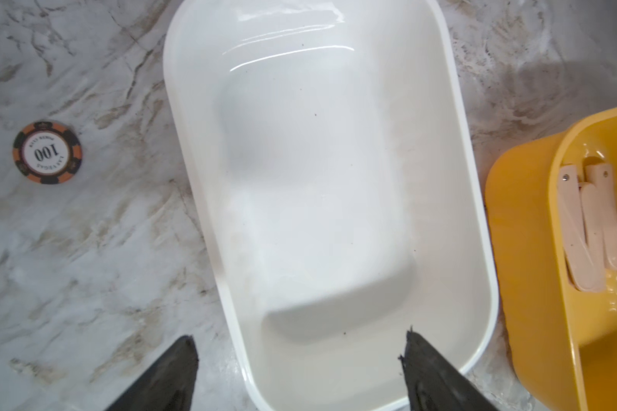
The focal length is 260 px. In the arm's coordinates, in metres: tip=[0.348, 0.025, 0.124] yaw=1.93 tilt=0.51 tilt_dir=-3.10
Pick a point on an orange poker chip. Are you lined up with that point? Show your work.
Orange poker chip: pixel (47, 152)
Spot straight below the gripper: (276, 271)
Gap right in the picture: about -0.155 m
Gap up in the picture: about 0.084 m
Picture right, in the arm's axes = (cos(yaw), sin(yaw)) = (cos(1.93), sin(1.93)) = (-0.352, 0.936)
Picture up, in the arm's axes = (-sin(yaw), cos(yaw)) = (-0.936, -0.352)
Move = gap right * picture right + gap up * picture up = -0.155 * (-0.352, 0.936) + 0.084 * (-0.936, -0.352) = (-0.024, -0.175) m
New position = tip + move = (0.348, 0.025) + (-0.024, -0.175) = (0.324, -0.150) m
Length of the move = sqrt((-0.024)^2 + (-0.175)^2) = 0.177 m
Lined up (within 0.02 m)? 0.177 >= 0.02, so no
